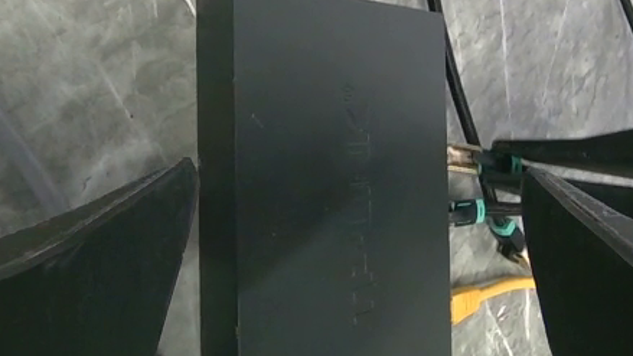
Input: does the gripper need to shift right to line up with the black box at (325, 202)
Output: no
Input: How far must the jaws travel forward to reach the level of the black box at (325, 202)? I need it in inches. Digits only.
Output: 0.7
